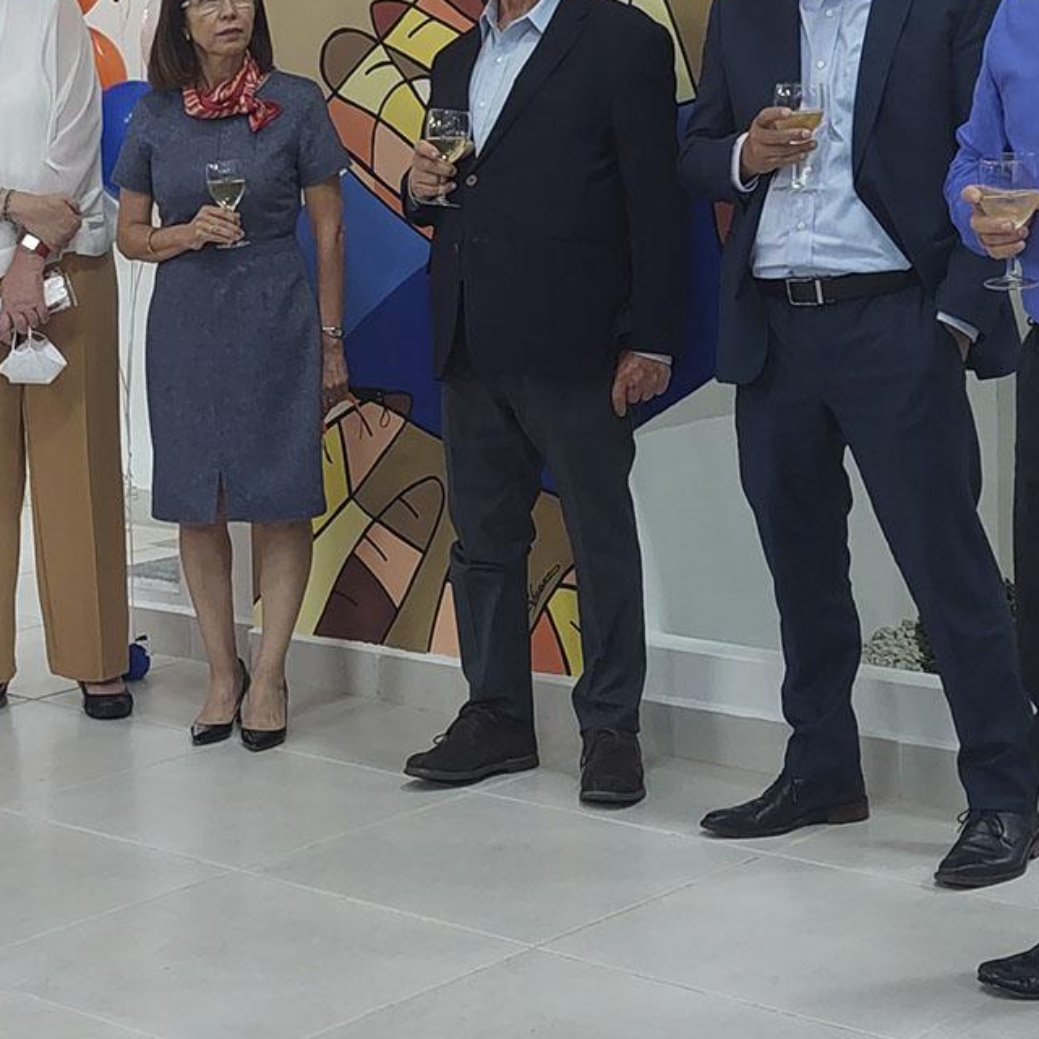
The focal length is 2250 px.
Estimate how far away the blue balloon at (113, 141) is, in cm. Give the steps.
Edges: (142, 80), (107, 190)
True size ~ 27.2 cm
Size in the image = sqrt((142 - 107)**2 + (190 - 80)**2) = 115 px
Distance = focal length * true size / size in the image = 2250 * 27.2 / 115 = 532.2 cm
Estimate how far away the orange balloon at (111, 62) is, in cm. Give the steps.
Edges: (95, 27), (109, 89)
True size ~ 15.7 cm
Size in the image = sqrt((109 - 95)**2 + (89 - 27)**2) = 64 px
Distance = focal length * true size / size in the image = 2250 * 15.7 / 64 = 552.0 cm
